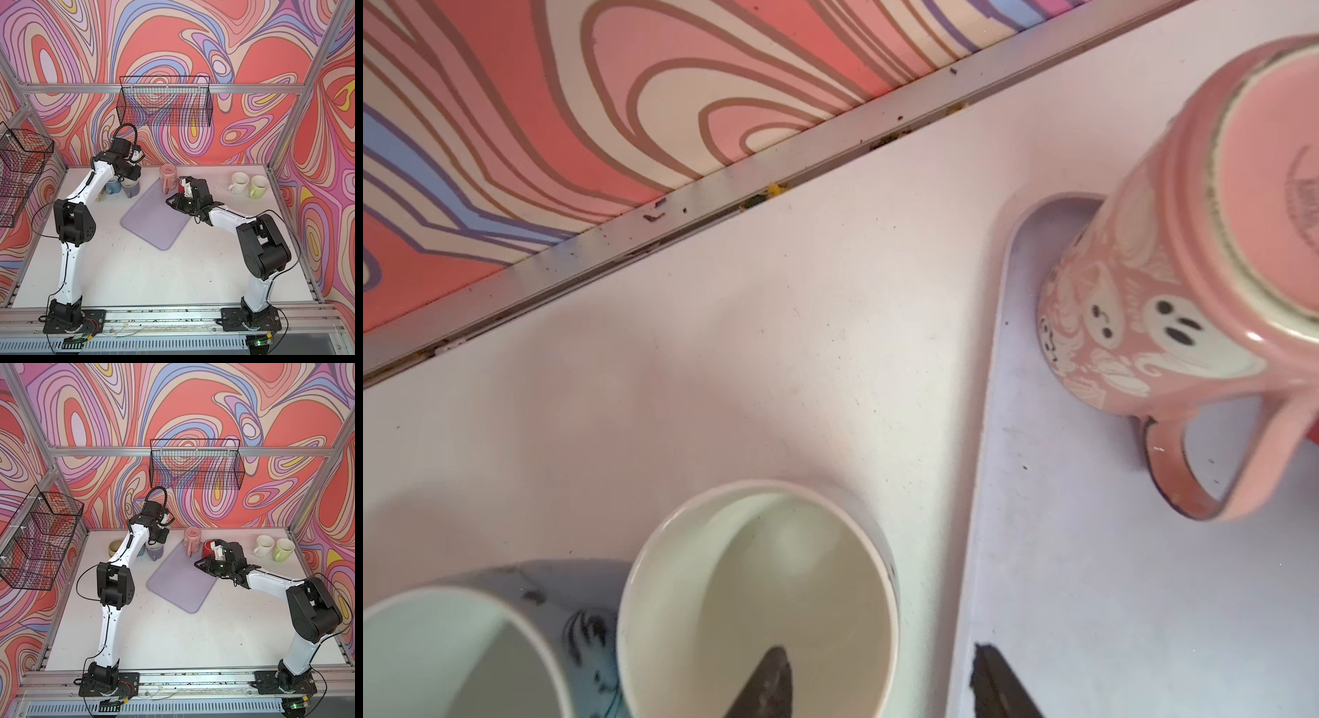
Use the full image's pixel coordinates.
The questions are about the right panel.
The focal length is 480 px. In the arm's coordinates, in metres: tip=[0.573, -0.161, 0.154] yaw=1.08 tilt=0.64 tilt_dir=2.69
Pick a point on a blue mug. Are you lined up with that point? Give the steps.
Blue mug: at (432, 711)
Where the gripper would land if lowered straight down: (884, 619)
Error right in the image ≈ -0.152 m
Error up in the image ≈ -0.031 m
Image right, in the arm's axes = (cos(yaw), sin(yaw)) = (cos(1.08), sin(1.08)) = (0.471, 0.882)
Image up, in the arm's axes = (-sin(yaw), cos(yaw)) = (-0.882, 0.471)
Move = error right × image right + error up × image up = -0.152 × (0.471, 0.882) + (-0.031) × (-0.882, 0.471) = (-0.044, -0.149) m
New position = tip + move = (0.573, -0.161) + (-0.044, -0.149) = (0.529, -0.310) m
Length of the move = √((-0.044)² + (-0.149)²) = 0.155 m
Lined up (within 0.02 m)? 0.155 ≥ 0.02, so no
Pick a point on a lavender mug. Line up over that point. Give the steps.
Lavender mug: at (758, 572)
Where the gripper would land if lowered straight down: (884, 619)
Error right in the image ≈ -0.063 m
Error up in the image ≈ 0.001 m
Image right, in the arm's axes = (cos(yaw), sin(yaw)) = (cos(1.08), sin(1.08)) = (0.471, 0.882)
Image up, in the arm's axes = (-sin(yaw), cos(yaw)) = (-0.882, 0.471)
Move = error right × image right + error up × image up = -0.063 × (0.471, 0.882) + 0.001 × (-0.882, 0.471) = (-0.031, -0.055) m
New position = tip + move = (0.573, -0.161) + (-0.031, -0.055) = (0.542, -0.216) m
Length of the move = √((-0.031)² + (-0.055)²) = 0.063 m
Lined up before the move (within 0.02 m)? 0.063 ≥ 0.02, so no
